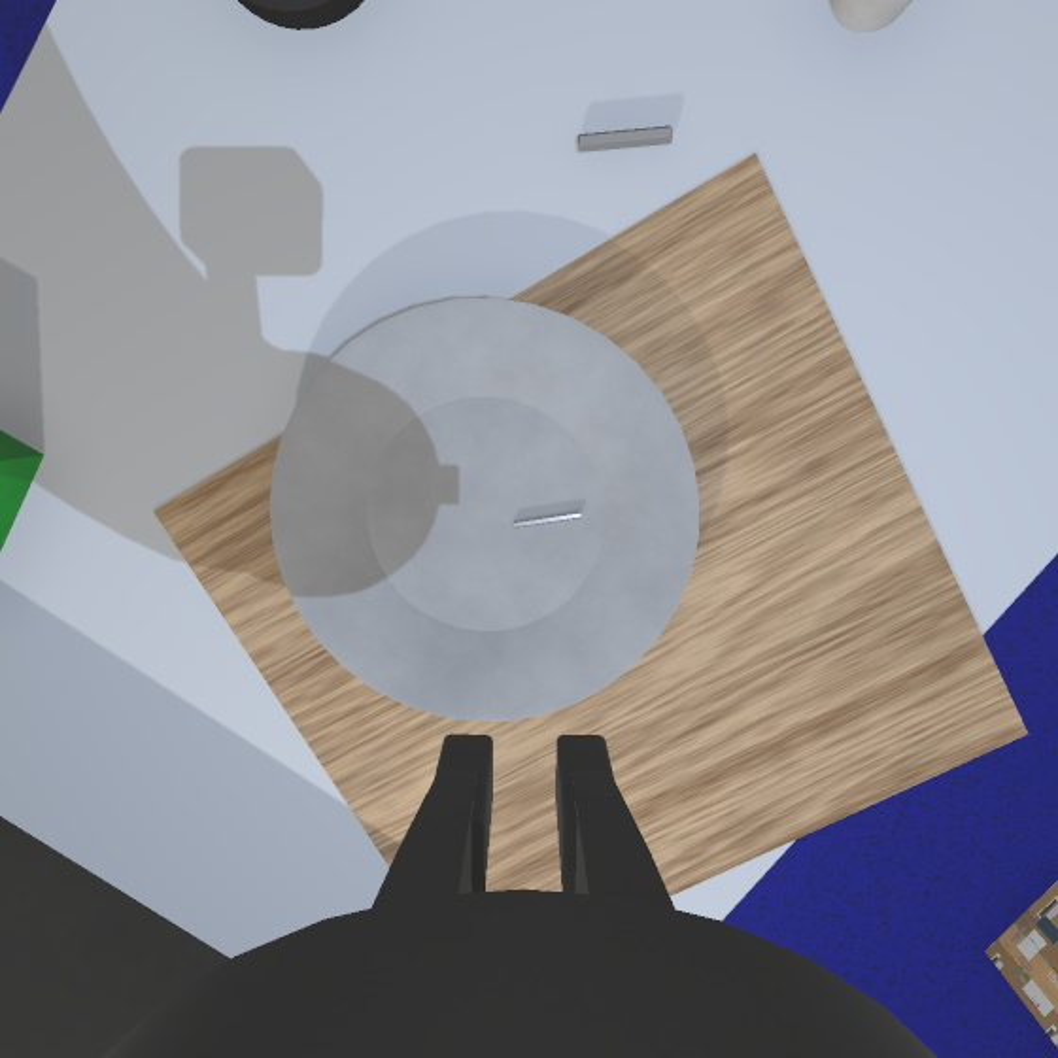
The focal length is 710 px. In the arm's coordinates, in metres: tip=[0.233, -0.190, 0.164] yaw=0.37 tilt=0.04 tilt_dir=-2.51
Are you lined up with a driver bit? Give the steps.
Driver bit: pixel (546, 518)
Spot straight below the gripper: (544, 525)
Error right in the image: about 0.002 m
Error up in the image: about 0.005 m
Image right, in the arm's axes = (cos(yaw), sin(yaw)) = (cos(0.37), sin(0.37)) = (0.932, 0.362)
Image up, in the arm's axes = (-sin(yaw), cos(yaw)) = (-0.362, 0.932)
Move = error right * image right + error up * image up = 0.002 * (0.932, 0.362) + 0.005 * (-0.362, 0.932) = (0.000, 0.005) m
Target = tip + move = (0.233, -0.190) + (0.000, 0.005) = (0.233, -0.185) m
Distance to move = sqrt(0.000^2 + 0.005^2) = 0.005 m
Lined up (within 0.02 m)? 0.005 < 0.02, so yes
